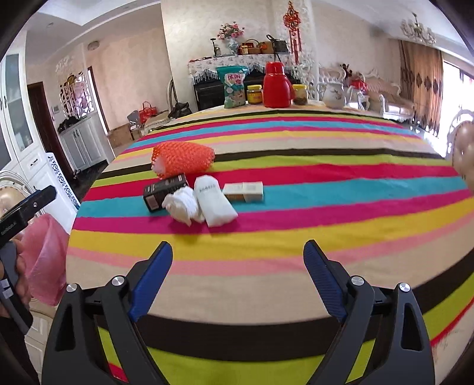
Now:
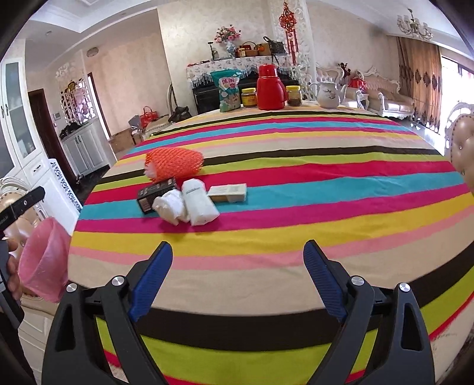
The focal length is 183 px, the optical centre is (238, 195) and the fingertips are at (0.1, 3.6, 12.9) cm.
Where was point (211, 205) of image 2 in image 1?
[228, 205]
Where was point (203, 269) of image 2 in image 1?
[222, 275]
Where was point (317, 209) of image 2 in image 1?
[334, 211]
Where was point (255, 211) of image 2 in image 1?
[275, 212]
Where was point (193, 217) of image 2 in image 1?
[208, 217]
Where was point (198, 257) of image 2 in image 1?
[215, 262]
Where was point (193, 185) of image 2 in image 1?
[207, 182]
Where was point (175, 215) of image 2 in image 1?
[189, 214]
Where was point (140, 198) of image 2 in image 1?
[147, 195]
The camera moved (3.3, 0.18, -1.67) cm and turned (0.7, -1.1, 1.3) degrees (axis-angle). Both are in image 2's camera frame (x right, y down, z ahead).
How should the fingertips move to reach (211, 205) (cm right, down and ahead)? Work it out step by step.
Match in image 1: (228, 205)
Lens distortion: small
Without the rotation = (228, 205) rotated by (-0.7, 1.1, -1.3) degrees = (232, 207)
Shift in x = 232 - 211 = 21 px
Pixels from centre = 232 - 238 = -6 px
Depth = (focal length * move right - pixels from centre * move ahead) / shift = (183 * 3.3 - (-6) * (-1.67)) / 21 = (603.9 - 10.02) / 21 = 593.88 / 21 = 28.3 cm
Right of the camera = (x - centre x) * depth / focal length = (211 - 238) * 28.3 / 183 = -4.2 cm
Down from the camera = (y - centre y) * depth / focal length = (205 - 195) * 28.3 / 183 = 1.5 cm
From the fingertips = (right, down, depth) - fingertips = (-4.2, 1.5, 28.3) - (0.1, 3.6, 12.9) = (-4.3, -2.1, 15.4) cm
Is that point where the fingertips would close? no
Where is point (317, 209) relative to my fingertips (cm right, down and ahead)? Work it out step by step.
Match in image 1: (334, 211)
Lens distortion: too large to triangulate
Estimated depth: about 27.3 cm
Right of the camera: about 12.7 cm
Down from the camera: about 2.2 cm
From the fingertips = (right, down, depth) - fingertips = (12.7, 2.2, 27.3) - (0.1, 3.6, 12.9) = (12.6, -1.4, 14.4) cm
Is that point where the fingertips would close? no
